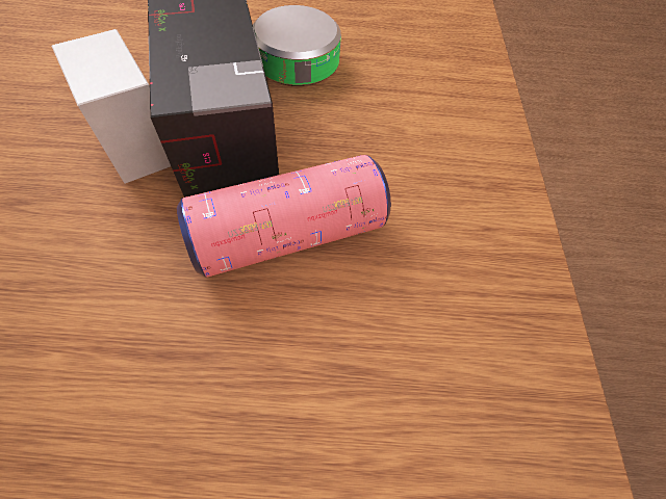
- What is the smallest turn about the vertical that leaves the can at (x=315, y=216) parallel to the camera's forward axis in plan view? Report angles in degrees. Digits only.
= 65
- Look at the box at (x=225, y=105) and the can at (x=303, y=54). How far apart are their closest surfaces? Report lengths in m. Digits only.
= 0.006
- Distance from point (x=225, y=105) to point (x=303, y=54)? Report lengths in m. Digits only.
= 0.147
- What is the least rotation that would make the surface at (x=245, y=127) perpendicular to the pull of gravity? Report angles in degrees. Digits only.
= 90
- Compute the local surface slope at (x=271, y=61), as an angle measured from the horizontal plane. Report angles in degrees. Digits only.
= 90
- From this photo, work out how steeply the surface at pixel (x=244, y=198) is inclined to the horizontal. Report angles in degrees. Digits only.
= 3
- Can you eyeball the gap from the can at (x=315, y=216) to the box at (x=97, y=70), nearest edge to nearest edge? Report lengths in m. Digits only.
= 0.067
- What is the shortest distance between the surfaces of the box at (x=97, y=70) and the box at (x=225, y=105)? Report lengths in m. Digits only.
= 0.003
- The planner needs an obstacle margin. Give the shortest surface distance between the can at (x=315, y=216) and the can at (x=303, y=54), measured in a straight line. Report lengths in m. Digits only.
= 0.128
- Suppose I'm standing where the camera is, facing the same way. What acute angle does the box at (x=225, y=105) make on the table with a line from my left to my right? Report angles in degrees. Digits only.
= 76
